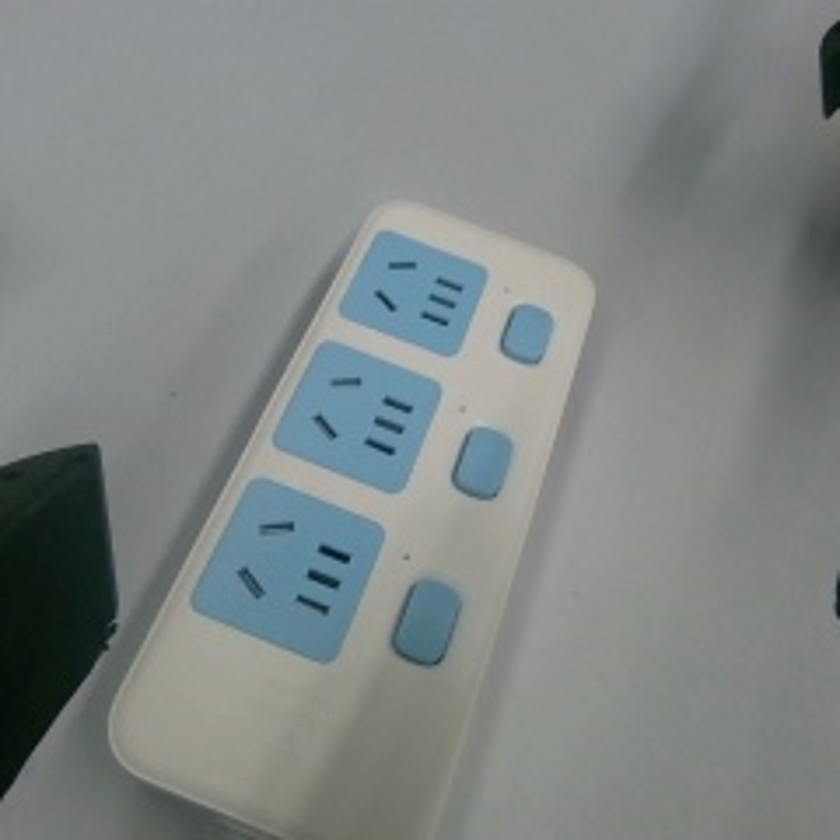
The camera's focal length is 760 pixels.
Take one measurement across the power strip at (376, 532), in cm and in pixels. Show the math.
Actual size: about 7.0 cm
Edge pixels: (229, 483), (511, 577)
Size in pixels = sqrt((511 - 229)^2 + (577 - 483)^2) = 297 px
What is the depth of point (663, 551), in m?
0.216
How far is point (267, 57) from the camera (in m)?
0.288
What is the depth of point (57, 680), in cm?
7.8
